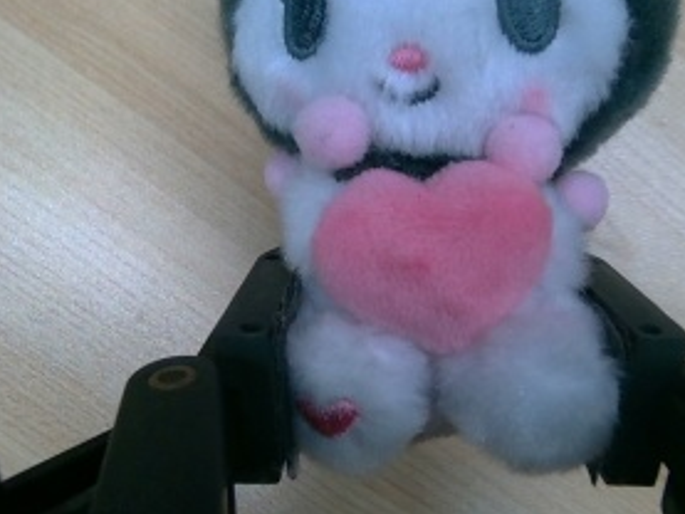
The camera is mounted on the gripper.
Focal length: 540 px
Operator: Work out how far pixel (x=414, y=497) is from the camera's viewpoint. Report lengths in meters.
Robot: Roughly 0.130 meters.
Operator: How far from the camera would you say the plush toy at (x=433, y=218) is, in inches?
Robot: Roughly 2.4 inches.
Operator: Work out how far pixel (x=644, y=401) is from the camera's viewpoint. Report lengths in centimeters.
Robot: Roughly 6.9 centimeters.
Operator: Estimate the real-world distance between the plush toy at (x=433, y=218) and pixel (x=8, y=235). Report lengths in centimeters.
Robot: Roughly 11.6 centimeters.
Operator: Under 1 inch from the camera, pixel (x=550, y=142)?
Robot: No.
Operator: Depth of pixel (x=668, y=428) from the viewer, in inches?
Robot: Roughly 2.7 inches.
